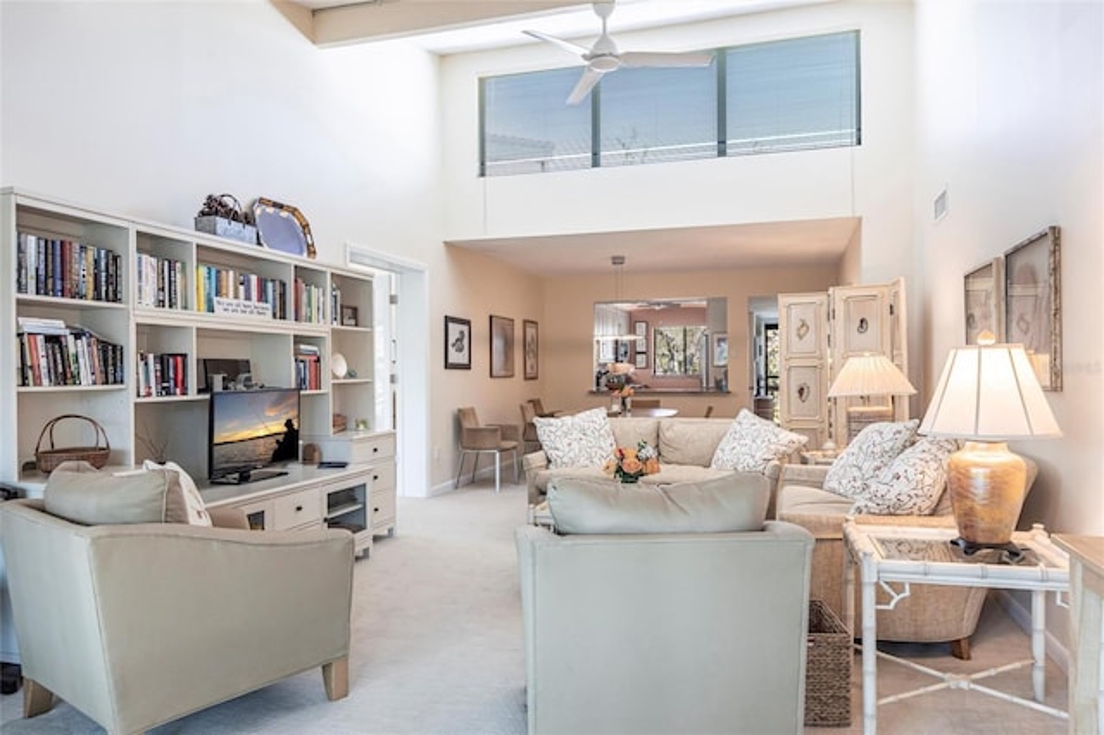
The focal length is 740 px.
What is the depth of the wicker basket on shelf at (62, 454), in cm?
316.0
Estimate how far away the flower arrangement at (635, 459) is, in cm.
405.5
